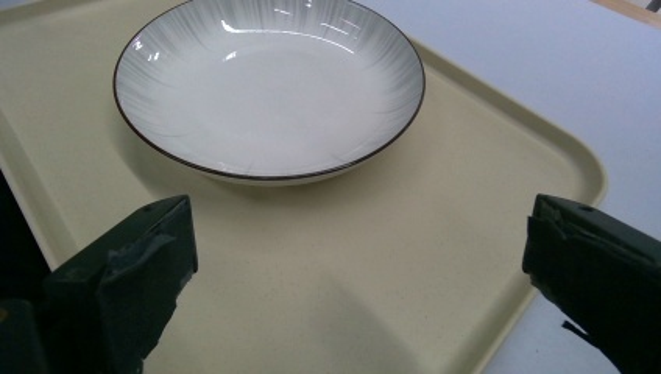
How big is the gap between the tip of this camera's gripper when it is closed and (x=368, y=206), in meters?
0.077

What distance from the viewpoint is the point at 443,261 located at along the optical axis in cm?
17.2

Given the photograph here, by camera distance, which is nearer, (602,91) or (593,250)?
(593,250)

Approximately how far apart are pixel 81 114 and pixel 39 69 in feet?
0.201

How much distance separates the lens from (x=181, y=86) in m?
0.224

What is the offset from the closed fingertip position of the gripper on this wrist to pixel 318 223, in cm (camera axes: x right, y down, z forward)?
(-1.5, 1.3, 6.7)

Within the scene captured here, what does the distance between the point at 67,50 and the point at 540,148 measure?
34.1 cm

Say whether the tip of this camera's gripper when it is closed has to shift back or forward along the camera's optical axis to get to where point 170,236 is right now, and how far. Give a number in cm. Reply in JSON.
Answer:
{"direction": "back", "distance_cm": 3.7}

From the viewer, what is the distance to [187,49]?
0.233m

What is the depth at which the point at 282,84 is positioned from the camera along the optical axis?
0.782 feet

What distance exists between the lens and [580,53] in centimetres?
29.7

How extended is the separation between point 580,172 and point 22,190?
1.031 feet

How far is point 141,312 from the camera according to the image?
6.4cm

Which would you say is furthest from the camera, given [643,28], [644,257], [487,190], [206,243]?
[643,28]

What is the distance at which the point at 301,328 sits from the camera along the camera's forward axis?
149 mm

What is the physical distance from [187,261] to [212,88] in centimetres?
18.0

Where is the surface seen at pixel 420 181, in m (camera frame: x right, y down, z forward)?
(0.053, -0.003, 0.200)

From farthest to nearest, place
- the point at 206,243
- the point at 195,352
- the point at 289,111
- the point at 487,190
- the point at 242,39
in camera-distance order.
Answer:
1. the point at 242,39
2. the point at 289,111
3. the point at 487,190
4. the point at 206,243
5. the point at 195,352

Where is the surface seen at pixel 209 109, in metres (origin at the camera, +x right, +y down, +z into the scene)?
(-0.078, -0.050, 0.219)

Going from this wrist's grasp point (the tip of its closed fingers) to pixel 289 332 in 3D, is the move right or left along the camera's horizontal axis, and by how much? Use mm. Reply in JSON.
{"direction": "left", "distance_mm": 27}

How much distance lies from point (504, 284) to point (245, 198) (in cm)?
14.0

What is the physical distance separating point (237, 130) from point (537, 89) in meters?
0.229

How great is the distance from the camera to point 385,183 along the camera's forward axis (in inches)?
7.78

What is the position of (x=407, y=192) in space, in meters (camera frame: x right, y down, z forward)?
(0.045, 0.003, 0.195)

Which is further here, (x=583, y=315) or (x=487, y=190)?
(x=487, y=190)

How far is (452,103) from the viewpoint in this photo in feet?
0.791

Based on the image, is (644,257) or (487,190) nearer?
(644,257)
